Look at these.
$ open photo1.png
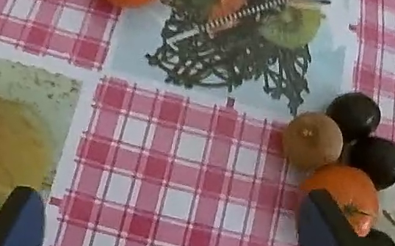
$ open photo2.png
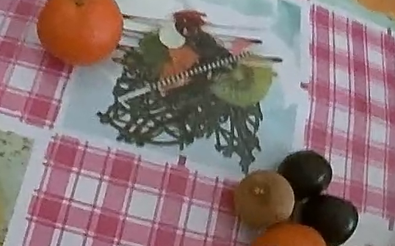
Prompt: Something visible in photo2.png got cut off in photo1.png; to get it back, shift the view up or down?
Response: up

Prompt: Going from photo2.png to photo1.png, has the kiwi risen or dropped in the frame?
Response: risen

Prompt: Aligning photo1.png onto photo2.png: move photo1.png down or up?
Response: down

